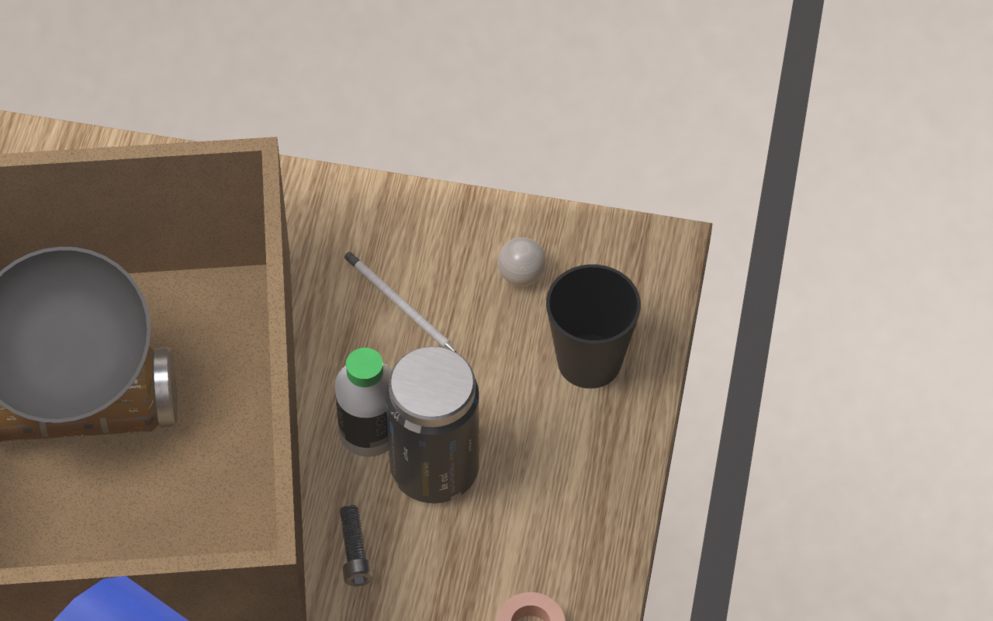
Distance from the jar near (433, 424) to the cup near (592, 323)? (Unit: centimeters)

24 cm

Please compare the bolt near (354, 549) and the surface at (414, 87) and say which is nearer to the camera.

The bolt near (354, 549)

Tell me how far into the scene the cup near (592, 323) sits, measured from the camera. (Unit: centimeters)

223 cm

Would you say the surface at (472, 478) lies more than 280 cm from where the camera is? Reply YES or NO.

NO

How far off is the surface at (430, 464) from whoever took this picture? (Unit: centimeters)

209 cm

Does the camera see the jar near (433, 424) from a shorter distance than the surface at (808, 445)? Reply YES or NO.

YES

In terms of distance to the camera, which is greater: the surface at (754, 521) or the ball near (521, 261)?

The surface at (754, 521)

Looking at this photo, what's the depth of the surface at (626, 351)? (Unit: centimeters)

219 cm

